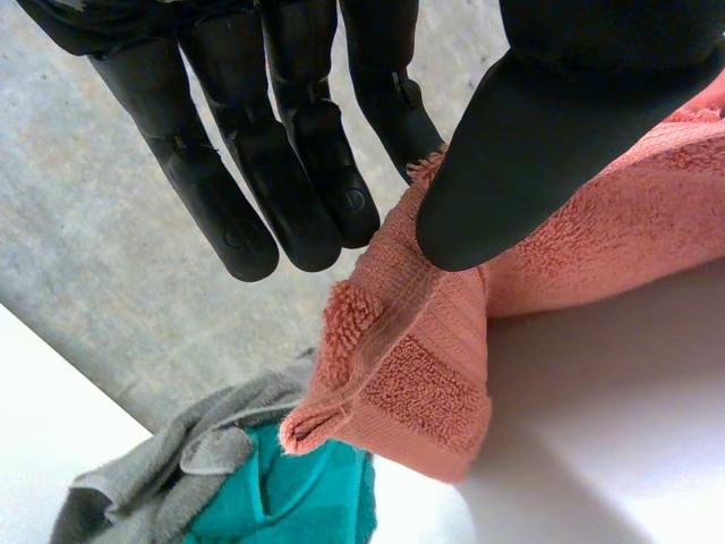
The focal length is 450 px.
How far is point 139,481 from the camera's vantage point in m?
0.343

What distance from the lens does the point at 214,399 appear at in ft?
1.338

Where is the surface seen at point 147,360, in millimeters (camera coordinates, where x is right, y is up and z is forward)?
(-303, -120, 621)

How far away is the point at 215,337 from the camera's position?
25.09 inches

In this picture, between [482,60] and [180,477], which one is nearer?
[180,477]

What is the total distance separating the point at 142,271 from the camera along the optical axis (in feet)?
1.938

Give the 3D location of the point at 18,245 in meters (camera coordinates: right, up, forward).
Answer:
(-0.430, 0.038, 0.550)

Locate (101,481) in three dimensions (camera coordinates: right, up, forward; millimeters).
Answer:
(-202, -158, 339)

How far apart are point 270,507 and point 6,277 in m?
0.477

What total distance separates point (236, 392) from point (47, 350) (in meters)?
0.339

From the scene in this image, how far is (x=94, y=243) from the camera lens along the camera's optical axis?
0.569 metres

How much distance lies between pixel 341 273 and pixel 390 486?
361 mm

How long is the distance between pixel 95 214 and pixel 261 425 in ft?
1.218

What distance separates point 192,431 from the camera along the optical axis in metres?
0.380

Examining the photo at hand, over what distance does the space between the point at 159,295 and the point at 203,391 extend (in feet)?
0.518

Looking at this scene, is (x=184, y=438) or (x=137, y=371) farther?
(x=137, y=371)

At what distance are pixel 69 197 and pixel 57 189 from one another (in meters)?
0.016

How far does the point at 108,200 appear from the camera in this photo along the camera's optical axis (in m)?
0.561

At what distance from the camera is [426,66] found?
1.958 ft

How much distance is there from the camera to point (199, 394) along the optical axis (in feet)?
2.139

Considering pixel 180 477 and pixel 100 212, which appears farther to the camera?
pixel 100 212
